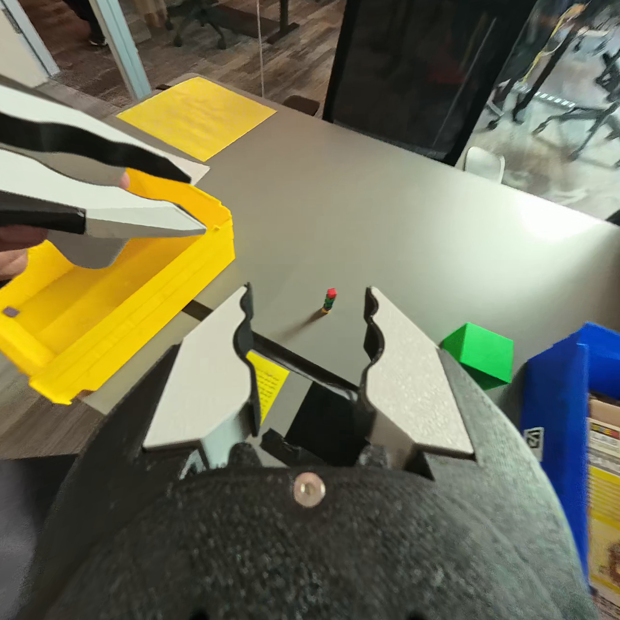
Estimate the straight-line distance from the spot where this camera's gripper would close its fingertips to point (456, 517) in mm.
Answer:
121

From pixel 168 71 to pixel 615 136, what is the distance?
12.350 feet

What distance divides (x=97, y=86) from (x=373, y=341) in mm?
3013

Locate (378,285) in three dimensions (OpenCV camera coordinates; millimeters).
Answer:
(116, -41, 439)

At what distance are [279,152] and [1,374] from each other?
1.344 meters

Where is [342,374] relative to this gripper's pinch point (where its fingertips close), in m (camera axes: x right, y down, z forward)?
(0.045, 0.104, 0.211)

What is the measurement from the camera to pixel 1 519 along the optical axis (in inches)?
8.86

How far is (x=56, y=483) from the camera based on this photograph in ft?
0.920

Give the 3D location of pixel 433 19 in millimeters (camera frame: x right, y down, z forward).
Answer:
(313, -737, 660)

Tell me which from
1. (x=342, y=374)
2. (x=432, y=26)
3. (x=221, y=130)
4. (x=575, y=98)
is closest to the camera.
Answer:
(x=342, y=374)

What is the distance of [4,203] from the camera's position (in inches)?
4.01

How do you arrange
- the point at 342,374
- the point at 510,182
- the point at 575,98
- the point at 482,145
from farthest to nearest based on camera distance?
the point at 575,98, the point at 482,145, the point at 510,182, the point at 342,374

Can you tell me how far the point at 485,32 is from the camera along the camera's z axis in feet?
2.115

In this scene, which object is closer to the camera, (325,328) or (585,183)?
(325,328)

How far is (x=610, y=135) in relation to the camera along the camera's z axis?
2.169 meters

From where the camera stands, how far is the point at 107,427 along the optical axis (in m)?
0.064

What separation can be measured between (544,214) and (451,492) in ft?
2.388

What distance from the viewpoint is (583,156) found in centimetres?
202.9

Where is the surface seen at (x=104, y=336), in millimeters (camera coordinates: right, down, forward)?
(-225, 29, 284)

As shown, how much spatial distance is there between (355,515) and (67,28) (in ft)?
13.631

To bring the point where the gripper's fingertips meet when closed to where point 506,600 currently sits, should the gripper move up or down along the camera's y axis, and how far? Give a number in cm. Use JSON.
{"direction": "down", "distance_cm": 5.7}

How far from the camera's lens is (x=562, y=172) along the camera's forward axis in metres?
1.904

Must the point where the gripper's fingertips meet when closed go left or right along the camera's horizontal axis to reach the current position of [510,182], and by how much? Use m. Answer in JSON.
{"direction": "right", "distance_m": 1.391}

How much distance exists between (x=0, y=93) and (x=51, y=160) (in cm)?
3.0

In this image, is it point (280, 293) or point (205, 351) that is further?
point (280, 293)

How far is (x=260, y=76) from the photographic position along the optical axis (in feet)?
7.369
